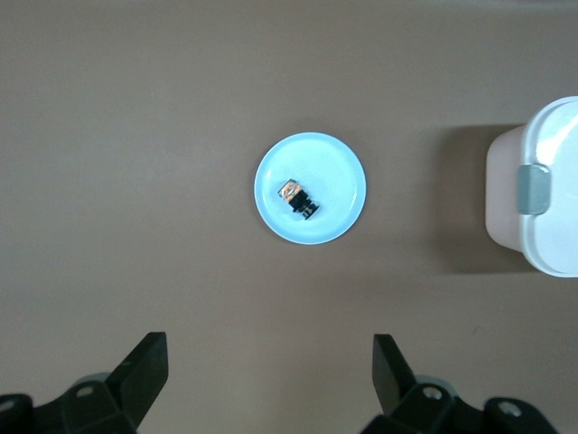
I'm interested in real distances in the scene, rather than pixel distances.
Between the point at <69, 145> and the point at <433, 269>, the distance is 0.668 meters.
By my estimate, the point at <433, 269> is 0.620 meters from the camera.
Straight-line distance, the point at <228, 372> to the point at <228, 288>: 0.155 meters.
